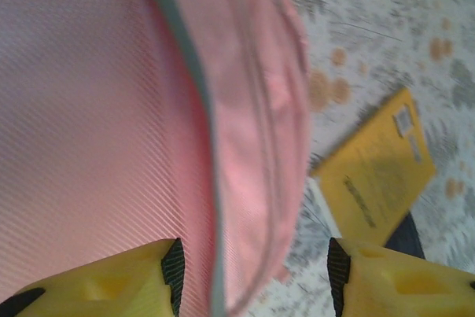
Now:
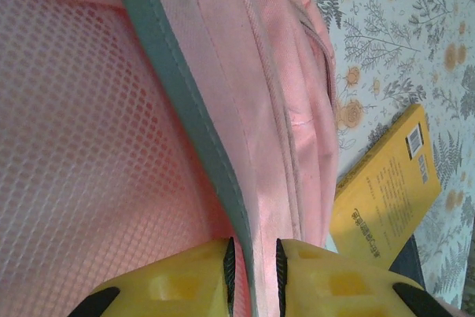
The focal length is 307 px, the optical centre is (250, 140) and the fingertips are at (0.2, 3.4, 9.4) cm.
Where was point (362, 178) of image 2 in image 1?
[352, 148]
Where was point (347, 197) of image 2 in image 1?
[338, 164]
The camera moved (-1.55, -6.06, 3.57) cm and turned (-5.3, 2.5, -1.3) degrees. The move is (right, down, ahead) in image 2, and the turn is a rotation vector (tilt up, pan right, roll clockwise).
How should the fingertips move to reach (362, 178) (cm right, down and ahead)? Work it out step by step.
Match in image 1: (352, 148)
Lens distortion: small
Without the rotation = (352, 148) rotated by (5.3, -2.5, 1.3) degrees = (338, 122)
Disparity in y = 122 − 178 = -56 px
Pixels from centre = 122 − 140 = -18 px
Depth = (focal length × move down − pixels from centre × move ahead) / disparity = (307 × (-6.06) − (-18) × 3.57) / (-56) = (-1860.42 − (-64.26)) / (-56) = -1796.16 / (-56) = 32.1 cm
Right of the camera = (x − centre x) × depth / focal length = (362 − 250) × 32.1 / 307 = 11.7 cm
Down from the camera = (y − centre y) × depth / focal length = (178 − 140) × 32.1 / 307 = 4.0 cm
From the fingertips = (right, down, depth) − fingertips = (11.7, 4.0, 32.1) − (0.2, 3.4, 9.4) = (11.5, 0.6, 22.7) cm
Would the fingertips close on that exact spot? no
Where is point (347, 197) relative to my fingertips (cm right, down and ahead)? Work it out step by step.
Match in image 1: (338, 164)
Lens distortion: small
Without the rotation = (338, 164) rotated by (5.3, -2.5, 1.3) degrees = (323, 137)
Disparity in y = 137 − 197 = -60 px
Pixels from centre = 137 − 140 = -3 px
Depth = (focal length × move down − pixels from centre × move ahead) / disparity = (307 × (-6.06) − (-3) × 3.57) / (-60) = (-1860.42 − (-10.71)) / (-60) = -1849.71 / (-60) = 30.8 cm
Right of the camera = (x − centre x) × depth / focal length = (347 − 250) × 30.8 / 307 = 9.7 cm
Down from the camera = (y − centre y) × depth / focal length = (197 − 140) × 30.8 / 307 = 5.7 cm
From the fingertips = (right, down, depth) − fingertips = (9.7, 5.7, 30.8) − (0.2, 3.4, 9.4) = (9.5, 2.3, 21.4) cm
Would the fingertips close on that exact spot? no
